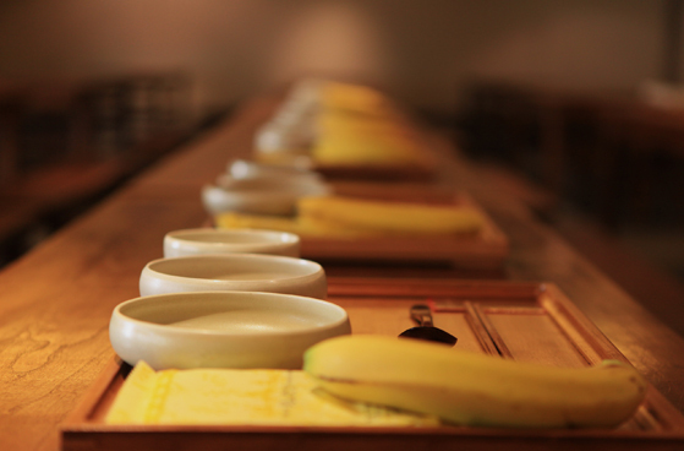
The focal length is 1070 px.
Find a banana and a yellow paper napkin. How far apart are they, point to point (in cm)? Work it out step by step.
Banana: pixel (475, 385), depth: about 57.1 cm
Yellow paper napkin: pixel (242, 400), depth: about 59.3 cm
Gap across the image: about 12.7 cm
Depth gap = 59.3 - 57.1 = 2.2 cm
Total distance = sqrt(gap across the image^2 + depth gap^2) = sqrt(12.7^2 + 2.2^2) = 12.9 cm
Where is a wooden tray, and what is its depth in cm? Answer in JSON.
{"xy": [421, 246], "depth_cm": 99.9}
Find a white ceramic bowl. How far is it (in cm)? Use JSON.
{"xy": [222, 329], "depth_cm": 67.6}
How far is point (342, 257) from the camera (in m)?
0.995
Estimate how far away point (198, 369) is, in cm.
61.8
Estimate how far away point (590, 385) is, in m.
0.583
